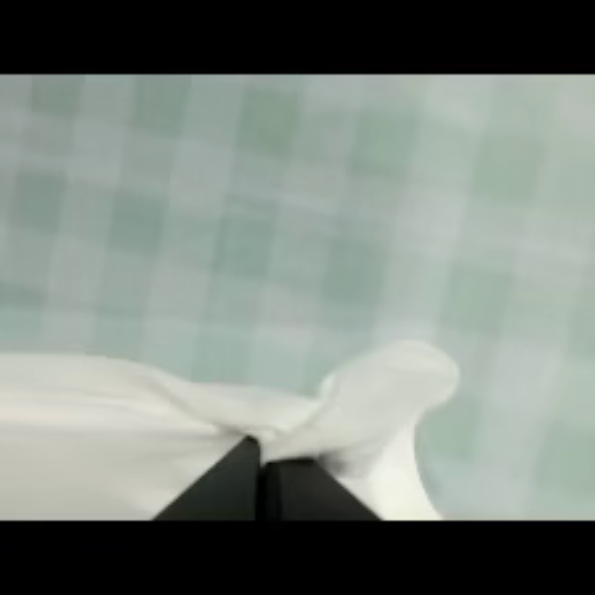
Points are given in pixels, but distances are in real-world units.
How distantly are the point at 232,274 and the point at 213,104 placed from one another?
110 mm

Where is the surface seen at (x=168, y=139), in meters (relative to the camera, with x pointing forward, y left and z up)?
(0.398, 0.059, 0.125)

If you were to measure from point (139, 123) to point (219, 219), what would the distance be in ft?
0.263

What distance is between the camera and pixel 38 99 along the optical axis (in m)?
0.390

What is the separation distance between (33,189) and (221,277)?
0.135m

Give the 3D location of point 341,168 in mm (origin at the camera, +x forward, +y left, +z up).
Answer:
(397, -54, 106)

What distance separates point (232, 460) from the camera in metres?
0.167

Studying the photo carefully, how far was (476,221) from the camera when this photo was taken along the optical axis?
401 mm

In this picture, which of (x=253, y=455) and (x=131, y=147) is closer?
(x=253, y=455)

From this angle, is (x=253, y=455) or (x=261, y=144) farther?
(x=261, y=144)

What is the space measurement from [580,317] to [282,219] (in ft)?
0.664

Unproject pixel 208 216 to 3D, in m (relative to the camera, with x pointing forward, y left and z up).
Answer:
(0.401, 0.033, 0.075)

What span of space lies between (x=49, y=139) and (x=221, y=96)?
0.377ft

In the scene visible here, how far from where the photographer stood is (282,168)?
395 millimetres

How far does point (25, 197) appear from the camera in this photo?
1.307 ft

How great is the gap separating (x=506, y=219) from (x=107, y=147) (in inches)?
10.45

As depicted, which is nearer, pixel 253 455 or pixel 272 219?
pixel 253 455

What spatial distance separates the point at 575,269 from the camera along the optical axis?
39.3cm

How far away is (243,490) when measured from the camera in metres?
0.148

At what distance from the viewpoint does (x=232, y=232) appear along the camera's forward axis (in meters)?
0.401

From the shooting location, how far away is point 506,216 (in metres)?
0.399
